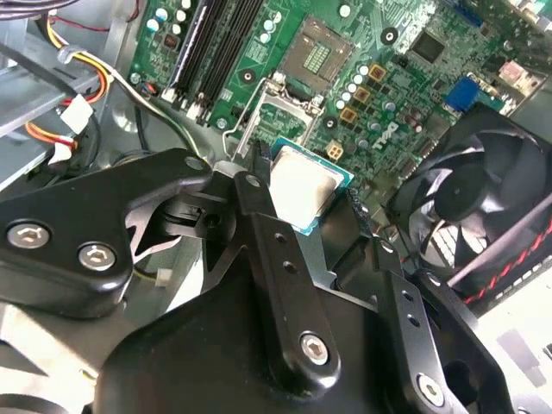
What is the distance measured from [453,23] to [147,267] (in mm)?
292

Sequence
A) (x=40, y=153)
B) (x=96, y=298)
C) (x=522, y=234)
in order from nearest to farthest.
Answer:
(x=96, y=298) → (x=522, y=234) → (x=40, y=153)

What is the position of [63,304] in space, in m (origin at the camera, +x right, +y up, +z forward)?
(-0.038, -0.018, 0.061)

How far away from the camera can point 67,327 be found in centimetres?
6.1

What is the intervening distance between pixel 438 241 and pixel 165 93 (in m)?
0.210

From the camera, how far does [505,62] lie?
231 millimetres

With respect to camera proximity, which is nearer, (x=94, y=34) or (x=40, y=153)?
(x=40, y=153)

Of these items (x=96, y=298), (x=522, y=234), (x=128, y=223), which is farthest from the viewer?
(x=522, y=234)

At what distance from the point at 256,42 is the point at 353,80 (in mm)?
76

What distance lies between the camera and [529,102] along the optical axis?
0.226 meters

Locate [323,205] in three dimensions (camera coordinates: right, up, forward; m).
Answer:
(0.022, 0.000, 0.155)

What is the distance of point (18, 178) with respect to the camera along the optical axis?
0.676ft

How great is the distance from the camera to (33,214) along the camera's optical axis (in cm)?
6.5

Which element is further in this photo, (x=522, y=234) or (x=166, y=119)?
(x=166, y=119)

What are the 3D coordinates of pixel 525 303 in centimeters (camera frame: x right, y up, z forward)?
(12.2, -4.8, 16.5)

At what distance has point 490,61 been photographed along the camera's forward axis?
0.818 ft

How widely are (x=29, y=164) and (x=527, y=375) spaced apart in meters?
0.399

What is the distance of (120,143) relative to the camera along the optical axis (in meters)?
0.300

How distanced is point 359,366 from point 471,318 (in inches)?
2.10

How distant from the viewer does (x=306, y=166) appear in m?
0.144

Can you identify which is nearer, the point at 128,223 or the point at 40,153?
the point at 128,223

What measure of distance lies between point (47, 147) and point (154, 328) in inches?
8.78

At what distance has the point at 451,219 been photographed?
19.8cm
